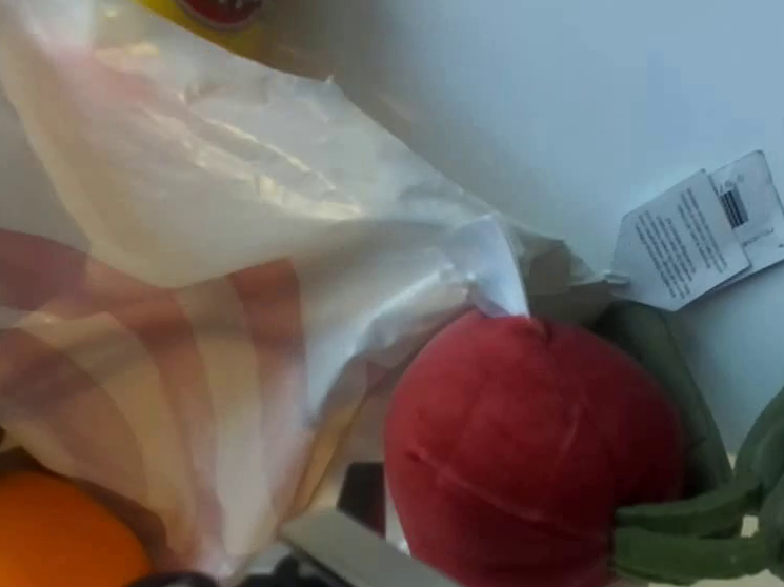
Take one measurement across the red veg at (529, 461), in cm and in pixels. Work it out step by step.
Physical span ≈ 6.5 cm
Endpoints: (407, 367), (614, 526)
Span in pixels = √((614 - 407)² + (526 - 367)²) = 261 px
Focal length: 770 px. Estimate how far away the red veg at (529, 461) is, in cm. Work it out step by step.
Distance = focal length × physical span / span in pixels = 770 × 6.5 / 261 = 19.2 cm
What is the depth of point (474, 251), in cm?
19.3
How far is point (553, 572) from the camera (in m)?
0.19
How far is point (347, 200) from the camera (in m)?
0.19
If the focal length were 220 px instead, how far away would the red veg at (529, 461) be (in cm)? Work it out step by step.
Distance = focal length × physical span / span in pixels = 220 × 6.5 / 261 = 5.5 cm
